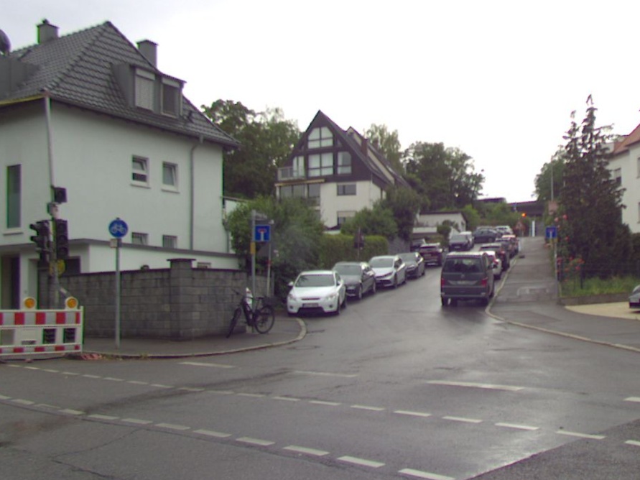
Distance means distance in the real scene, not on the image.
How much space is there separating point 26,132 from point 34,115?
26.1 inches

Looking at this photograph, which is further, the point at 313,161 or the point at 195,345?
the point at 313,161

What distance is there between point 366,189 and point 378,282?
34622 millimetres

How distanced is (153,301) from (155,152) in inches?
487

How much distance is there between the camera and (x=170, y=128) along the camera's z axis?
29.5 meters

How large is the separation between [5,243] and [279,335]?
12.9 metres

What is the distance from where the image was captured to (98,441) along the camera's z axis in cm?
2696

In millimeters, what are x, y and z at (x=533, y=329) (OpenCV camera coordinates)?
(5802, 2362, 18880)

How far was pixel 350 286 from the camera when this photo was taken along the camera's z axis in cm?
3005

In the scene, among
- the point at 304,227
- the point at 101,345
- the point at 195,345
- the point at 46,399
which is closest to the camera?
the point at 46,399

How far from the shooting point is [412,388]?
979cm

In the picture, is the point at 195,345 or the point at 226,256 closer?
the point at 195,345

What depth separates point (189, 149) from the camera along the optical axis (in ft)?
102

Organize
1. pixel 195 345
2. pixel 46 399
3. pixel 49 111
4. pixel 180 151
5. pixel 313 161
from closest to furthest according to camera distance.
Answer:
pixel 46 399
pixel 195 345
pixel 49 111
pixel 180 151
pixel 313 161

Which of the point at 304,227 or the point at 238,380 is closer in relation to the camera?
the point at 238,380

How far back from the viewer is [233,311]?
19012mm

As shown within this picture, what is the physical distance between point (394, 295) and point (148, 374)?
21.1 meters

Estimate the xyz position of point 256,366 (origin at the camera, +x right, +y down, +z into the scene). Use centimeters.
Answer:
(-115, 232, 1363)

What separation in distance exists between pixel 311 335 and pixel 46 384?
8588 mm

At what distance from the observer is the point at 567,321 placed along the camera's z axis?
20277 millimetres

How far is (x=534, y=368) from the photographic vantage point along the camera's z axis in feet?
37.6

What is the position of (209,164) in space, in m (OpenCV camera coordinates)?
(-4.60, -3.09, 31.87)

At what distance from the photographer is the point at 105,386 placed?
11.7 metres
